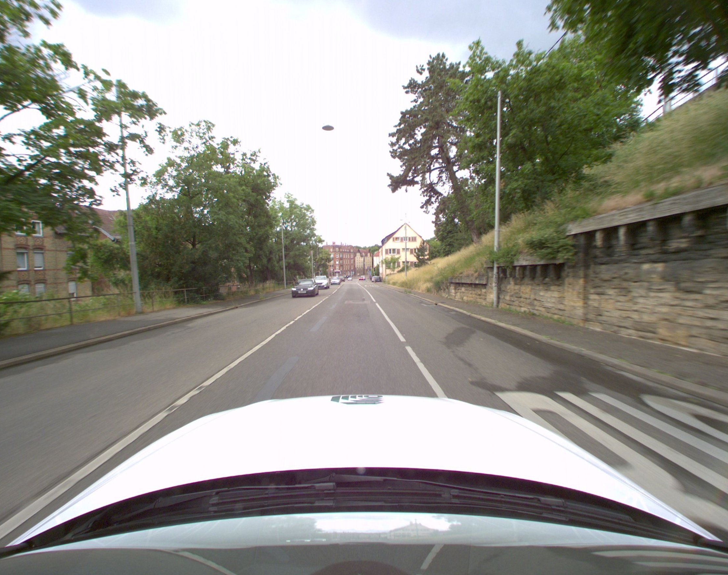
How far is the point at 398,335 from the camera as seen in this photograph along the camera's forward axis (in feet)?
26.8

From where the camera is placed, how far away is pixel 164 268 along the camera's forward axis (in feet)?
54.9

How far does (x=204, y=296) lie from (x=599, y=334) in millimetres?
19627

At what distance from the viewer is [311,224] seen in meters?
56.4

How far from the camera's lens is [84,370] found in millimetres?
5490

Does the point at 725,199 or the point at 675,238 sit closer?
the point at 725,199

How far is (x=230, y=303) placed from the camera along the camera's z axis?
18.5 metres

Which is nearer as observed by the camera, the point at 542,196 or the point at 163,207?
the point at 542,196

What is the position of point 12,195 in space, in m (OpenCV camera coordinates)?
(-10.30, -2.67, 8.77)

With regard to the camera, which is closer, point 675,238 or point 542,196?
point 675,238

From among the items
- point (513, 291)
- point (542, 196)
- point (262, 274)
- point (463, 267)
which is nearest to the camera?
point (513, 291)

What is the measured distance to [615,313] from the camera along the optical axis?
7459mm

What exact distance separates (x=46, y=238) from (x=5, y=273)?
30.6m

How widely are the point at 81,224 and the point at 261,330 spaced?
253 inches

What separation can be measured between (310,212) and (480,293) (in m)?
46.2

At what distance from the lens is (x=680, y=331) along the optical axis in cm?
604

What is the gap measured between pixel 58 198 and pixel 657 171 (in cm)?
1747

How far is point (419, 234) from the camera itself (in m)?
72.6

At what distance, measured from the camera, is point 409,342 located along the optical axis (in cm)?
729

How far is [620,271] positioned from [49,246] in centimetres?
4390

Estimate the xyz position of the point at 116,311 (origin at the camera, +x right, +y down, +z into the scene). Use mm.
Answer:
(-9418, 913, 11735)

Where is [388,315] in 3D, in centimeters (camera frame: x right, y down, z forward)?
(91, 103, 1223)

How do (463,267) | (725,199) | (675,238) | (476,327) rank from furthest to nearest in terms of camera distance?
(463,267) → (476,327) → (675,238) → (725,199)
